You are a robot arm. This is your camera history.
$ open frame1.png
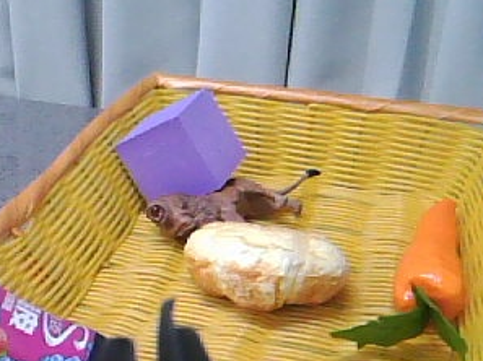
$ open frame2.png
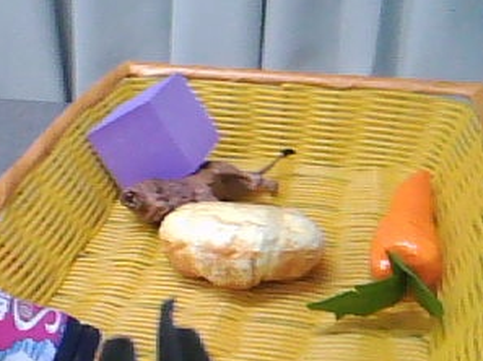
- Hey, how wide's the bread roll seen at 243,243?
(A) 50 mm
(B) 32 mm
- (A)
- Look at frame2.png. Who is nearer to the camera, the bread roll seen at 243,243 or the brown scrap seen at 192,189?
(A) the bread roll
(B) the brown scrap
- (A)
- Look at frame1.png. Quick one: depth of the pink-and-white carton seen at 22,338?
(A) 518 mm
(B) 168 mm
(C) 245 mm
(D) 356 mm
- (D)
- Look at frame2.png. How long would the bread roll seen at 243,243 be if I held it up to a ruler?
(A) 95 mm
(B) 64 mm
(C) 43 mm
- (A)
